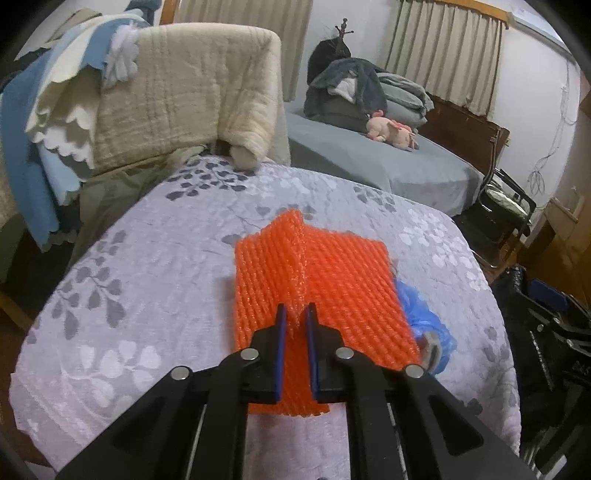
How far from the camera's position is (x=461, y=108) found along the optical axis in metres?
1.538

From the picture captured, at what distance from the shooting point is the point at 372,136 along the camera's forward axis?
3.613 ft

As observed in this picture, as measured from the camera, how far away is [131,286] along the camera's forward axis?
180 millimetres

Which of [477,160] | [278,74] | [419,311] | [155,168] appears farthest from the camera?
[477,160]

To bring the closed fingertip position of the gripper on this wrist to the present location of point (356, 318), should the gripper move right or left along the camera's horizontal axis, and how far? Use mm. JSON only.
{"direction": "right", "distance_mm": 42}

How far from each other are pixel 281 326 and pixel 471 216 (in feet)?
7.541

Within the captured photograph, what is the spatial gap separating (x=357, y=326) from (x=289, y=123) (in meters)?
1.120

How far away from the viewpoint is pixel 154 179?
126.4 cm

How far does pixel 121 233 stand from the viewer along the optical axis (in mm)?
227

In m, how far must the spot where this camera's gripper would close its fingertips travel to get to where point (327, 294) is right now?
0.037

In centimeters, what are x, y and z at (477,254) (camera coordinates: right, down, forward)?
(132.9, 2.2, 126.2)

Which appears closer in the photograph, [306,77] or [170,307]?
[170,307]

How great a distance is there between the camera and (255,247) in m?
0.171

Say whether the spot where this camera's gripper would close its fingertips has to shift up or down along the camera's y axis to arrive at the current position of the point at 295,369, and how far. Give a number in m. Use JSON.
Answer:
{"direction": "down", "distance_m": 0.033}

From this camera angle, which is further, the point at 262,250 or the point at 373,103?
the point at 373,103

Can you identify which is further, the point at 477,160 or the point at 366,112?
the point at 477,160

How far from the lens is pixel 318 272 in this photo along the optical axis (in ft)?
0.562

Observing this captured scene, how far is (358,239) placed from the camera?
8.03 inches

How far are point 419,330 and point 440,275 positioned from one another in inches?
6.31

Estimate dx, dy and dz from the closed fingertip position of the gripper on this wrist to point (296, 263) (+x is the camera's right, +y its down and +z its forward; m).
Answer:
(0.001, -0.027, 0.015)

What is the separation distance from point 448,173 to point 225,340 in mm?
1382

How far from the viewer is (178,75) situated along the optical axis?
0.269 meters

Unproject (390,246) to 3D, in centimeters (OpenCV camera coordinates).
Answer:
(13.5, -0.7, 29.9)

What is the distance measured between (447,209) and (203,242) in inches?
55.54

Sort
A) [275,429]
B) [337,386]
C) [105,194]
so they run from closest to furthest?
[337,386] → [275,429] → [105,194]

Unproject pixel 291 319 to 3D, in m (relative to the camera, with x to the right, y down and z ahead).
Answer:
(-0.002, 0.039, 0.127)

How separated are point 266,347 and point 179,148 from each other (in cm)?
44.2
